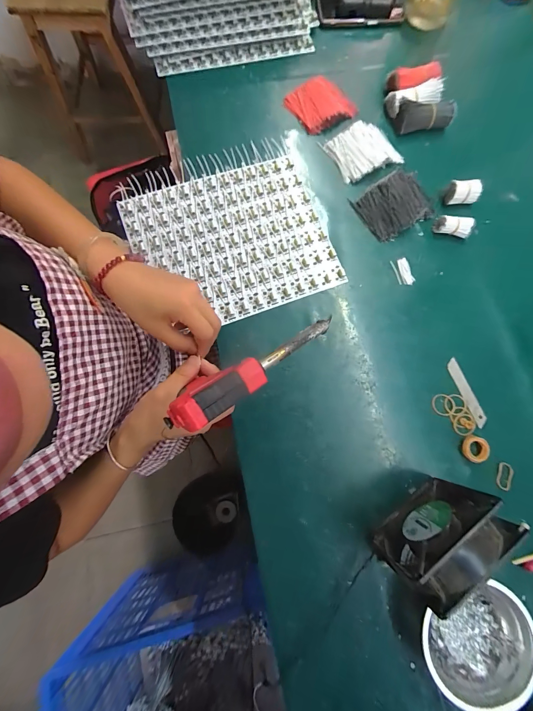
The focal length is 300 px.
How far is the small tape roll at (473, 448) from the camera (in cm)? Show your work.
Edge pixels: (460, 448), (490, 448)
Real span ≈ 4.1 cm
Apparent span = 490 - 460 = 30 px
Distance from the camera = focal length × real span / apparent span = 300 × 4.1 / 30 = 41.0 cm
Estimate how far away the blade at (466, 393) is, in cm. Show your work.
Edge pixels: (449, 361), (483, 426)
Real span ≈ 10.7 cm
Apparent span = √((483 - 449)² + (426 - 361)²) = 73 px
Distance from the camera = focal length × real span / apparent span = 300 × 10.7 / 73 = 44.0 cm
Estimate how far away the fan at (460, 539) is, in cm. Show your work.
Edge pixels: (497, 497), (411, 585)
Real span ≈ 13.8 cm
Apparent span = √((497 - 411)² + (585 - 497)²) = 123 px
Distance from the camera = focal length × real span / apparent span = 300 × 13.8 / 123 = 33.7 cm
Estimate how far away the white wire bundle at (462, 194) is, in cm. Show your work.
Edge pixels: (443, 193), (482, 192)
Real span ≈ 6.4 cm
Apparent span = √((482 - 443)² + (193 - 192)²) = 39 px
Distance from the camera = focal length × real span / apparent span = 300 × 6.4 / 39 = 49.2 cm
